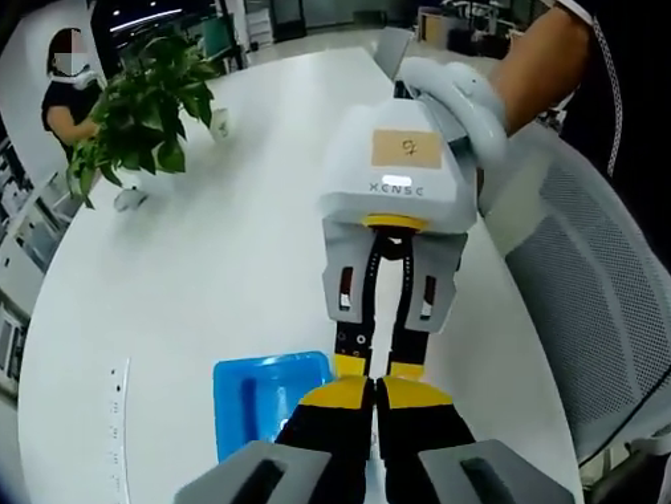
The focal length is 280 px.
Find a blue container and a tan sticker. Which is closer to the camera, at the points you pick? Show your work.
Blue container: pixel (259, 391), depth ≈ 26.6 cm
Tan sticker: pixel (410, 149), depth ≈ 9.9 cm
Comparison: 9.9 < 26.6
Closer: tan sticker
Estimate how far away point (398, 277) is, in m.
0.355
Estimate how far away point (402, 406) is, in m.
0.080
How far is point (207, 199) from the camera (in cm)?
48.4
